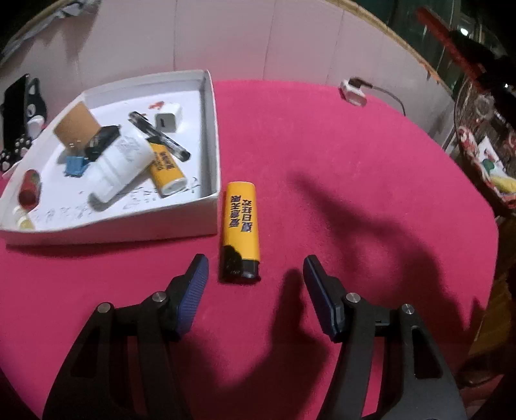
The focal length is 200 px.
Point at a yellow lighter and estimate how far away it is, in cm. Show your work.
Location: (240, 222)
Edge pixels: (221, 231), (258, 233)
Apparent span = sqrt((258 - 221)**2 + (233 - 231)**2) = 37 px
Actual span ~ 2.5 cm
Distance = focal length * actual span / apparent span = 200 * 2.5 / 37 = 13.5 cm
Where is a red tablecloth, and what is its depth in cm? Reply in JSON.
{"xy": [354, 193], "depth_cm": 18.8}
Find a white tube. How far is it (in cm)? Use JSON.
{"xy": [122, 158], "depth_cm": 12.5}
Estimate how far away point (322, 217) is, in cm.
16.3
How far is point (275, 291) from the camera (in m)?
0.121
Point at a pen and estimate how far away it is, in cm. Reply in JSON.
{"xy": [163, 138], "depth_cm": 18.7}
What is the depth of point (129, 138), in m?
0.125
